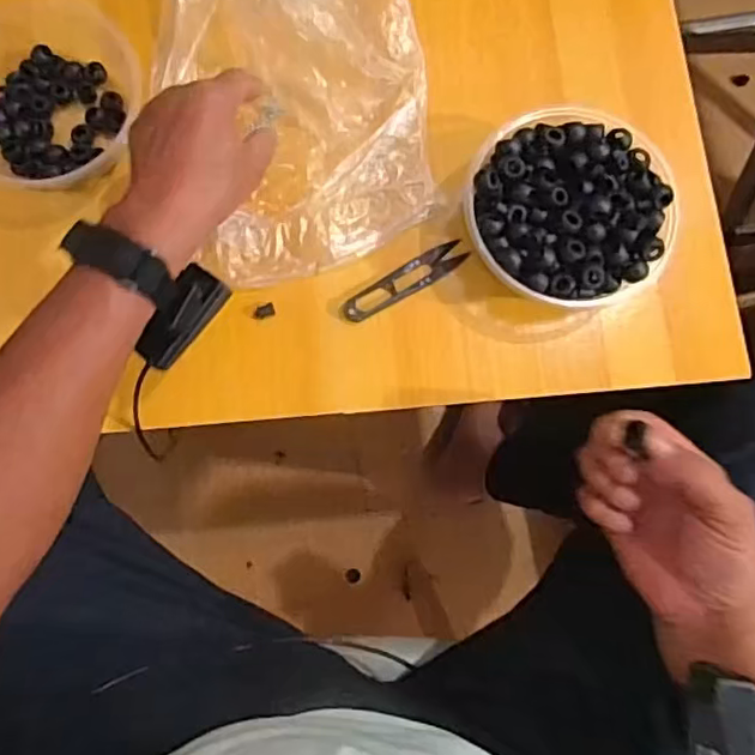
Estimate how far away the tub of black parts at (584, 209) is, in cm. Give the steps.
Edge pixels: (464, 209), (677, 209)
Physical size ≈ 15.3 cm
Size in the image = 677 - 464 = 213 px
Focal length ≈ 690 px
Distance from the camera = focal length · physical size / size in the image = 690 · 15.3 / 213 = 49.6 cm
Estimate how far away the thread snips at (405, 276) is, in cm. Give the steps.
Edge pixels: (344, 320), (467, 249)
Physical size ≈ 10.7 cm
Size in the image = √((467 - 344)² + (320 - 249)²) = 142 px
Distance from the camera = focal length · physical size / size in the image = 690 · 10.7 / 142 = 52.0 cm
